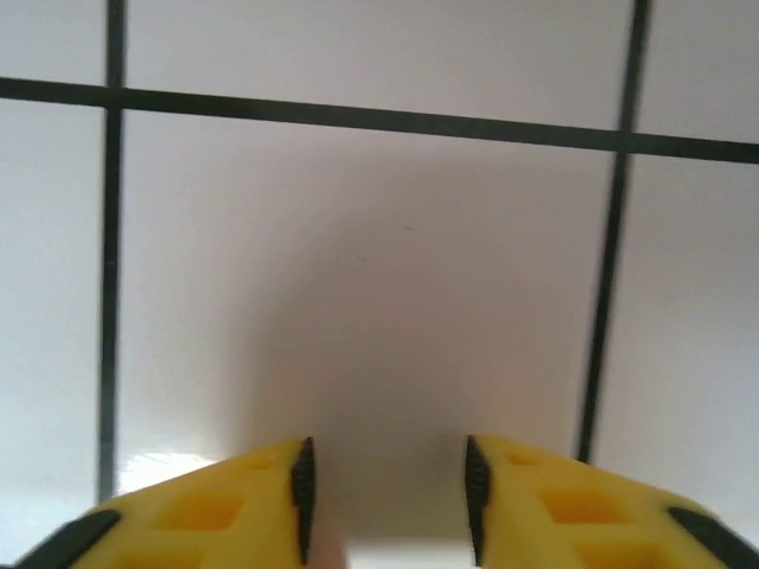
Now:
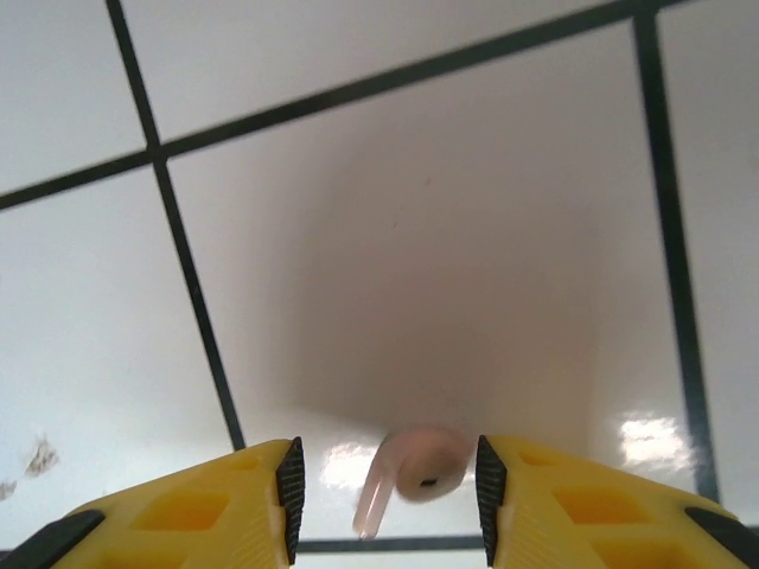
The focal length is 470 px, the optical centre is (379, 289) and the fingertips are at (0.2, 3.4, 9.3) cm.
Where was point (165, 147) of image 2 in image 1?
[126, 92]
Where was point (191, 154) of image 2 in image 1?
[152, 115]
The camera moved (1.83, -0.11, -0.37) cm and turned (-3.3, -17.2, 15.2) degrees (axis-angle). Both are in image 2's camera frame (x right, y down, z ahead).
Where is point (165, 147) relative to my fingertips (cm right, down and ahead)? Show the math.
Same point in image 1: (126, 92)
Lens distortion: small
With the camera's turn undone = (126, 92) rotated by (3.3, 17.2, -15.2) degrees = (242, 134)
Parallax in x = 242 - 165 = 77 px
Pixels from centre = 242 - 379 = -137 px
Depth = (focal length * move right - pixels from centre * move ahead) / parallax = (470 * 1.83 - (-137) * (-0.37)) / 77 = (860.1 - 50.69) / 77 = 809.41 / 77 = 10.5 cm
Right of the camera = (x - centre x) * depth / focal length = (165 - 379) * 10.5 / 470 = -4.8 cm
Down from the camera = (y - centre y) * depth / focal length = (147 - 289) * 10.5 / 470 = -3.2 cm
Offset = (right, down, depth) - fingertips = (-4.8, -3.2, 10.5) - (0.2, 3.4, 9.3) = (-5.0, -6.6, 1.2) cm
If I closed now, would that point be between the fingertips? no
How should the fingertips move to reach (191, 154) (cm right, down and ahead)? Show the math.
Same point in image 1: (152, 115)
Lens distortion: small
With the camera's turn undone = (152, 115) rotated by (3.3, 17.2, -15.2) degrees = (268, 146)
Parallax in x = 268 - 191 = 77 px
Pixels from centre = 268 - 379 = -111 px
Depth = (focal length * move right - pixels from centre * move ahead) / parallax = (470 * 1.83 - (-111) * (-0.37)) / 77 = (860.1 - 41.07) / 77 = 819.03 / 77 = 10.6 cm
Right of the camera = (x - centre x) * depth / focal length = (191 - 379) * 10.6 / 470 = -4.2 cm
Down from the camera = (y - centre y) * depth / focal length = (154 - 289) * 10.6 / 470 = -3.0 cm
Offset = (right, down, depth) - fingertips = (-4.2, -3.0, 10.6) - (0.2, 3.4, 9.3) = (-4.4, -6.4, 1.3) cm
If I closed now, would that point be between the fingertips? no
